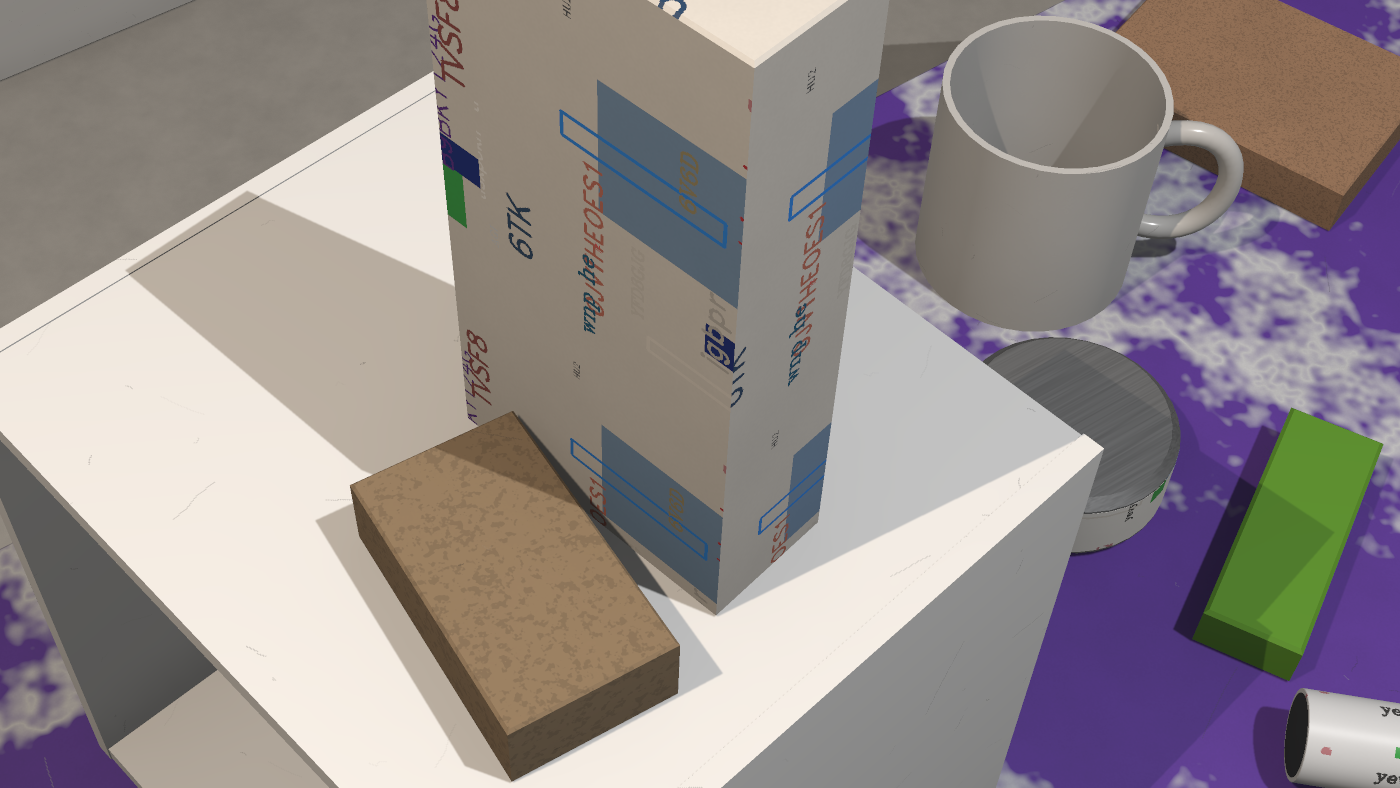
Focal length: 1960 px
Query: Okay, and how long is the box at (515, 593)?
[1] 38 mm
[2] 83 mm
[3] 178 mm
[4] 18 mm
Result: 2
Query: How wide should I open the fingers to get around the mug?
[1] 50 mm
[2] 128 mm
[3] 80 mm
Result: 2
Query: The block at (1289, 544) less wide than 82 mm?
[1] Yes
[2] No
Result: 1
Query: Order the box at (515, 593) and the mug by distance to the camera: which is closest?
[1] the mug
[2] the box
Result: 2
Query: What's the box at (515, 593)'s width?
[1] 49 mm
[2] 103 mm
Result: 1
